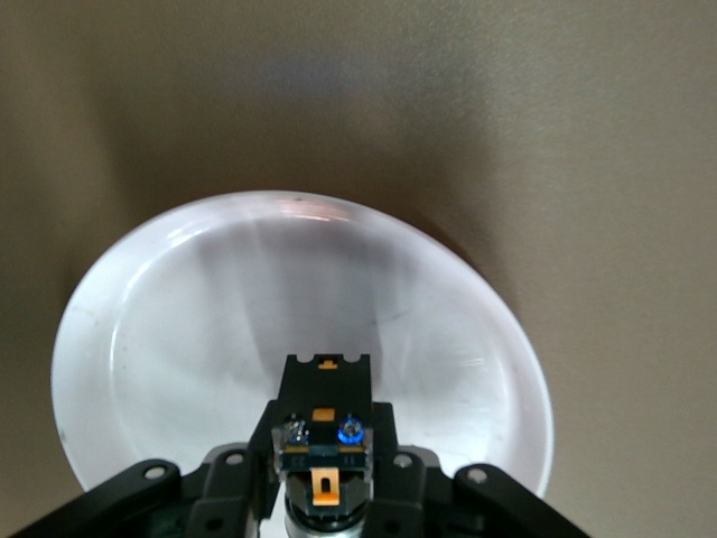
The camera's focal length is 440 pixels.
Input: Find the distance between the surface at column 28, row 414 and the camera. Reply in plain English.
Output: Somewhere near 7.6 inches.
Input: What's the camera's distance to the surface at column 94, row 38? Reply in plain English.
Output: About 5.6 inches from the camera.
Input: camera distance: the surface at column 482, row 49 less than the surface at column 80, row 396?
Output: yes
